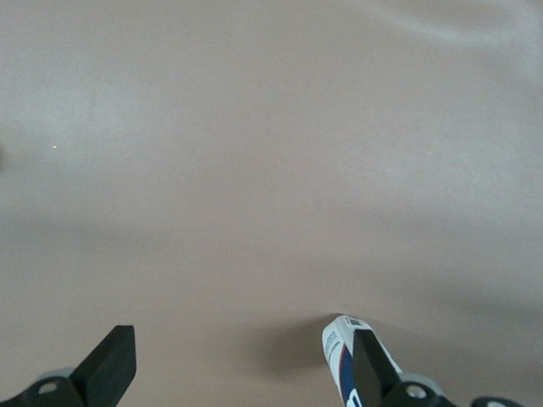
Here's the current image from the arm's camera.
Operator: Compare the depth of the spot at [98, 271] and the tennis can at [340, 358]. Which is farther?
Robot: the spot at [98, 271]
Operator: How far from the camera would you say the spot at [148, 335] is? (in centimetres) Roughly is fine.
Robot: 52 centimetres
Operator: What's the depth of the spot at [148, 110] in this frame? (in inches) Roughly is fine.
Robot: 19 inches
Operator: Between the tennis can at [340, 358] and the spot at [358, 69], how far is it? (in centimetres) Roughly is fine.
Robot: 37 centimetres
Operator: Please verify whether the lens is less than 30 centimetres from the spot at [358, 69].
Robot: no
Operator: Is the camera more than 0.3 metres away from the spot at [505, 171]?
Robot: yes
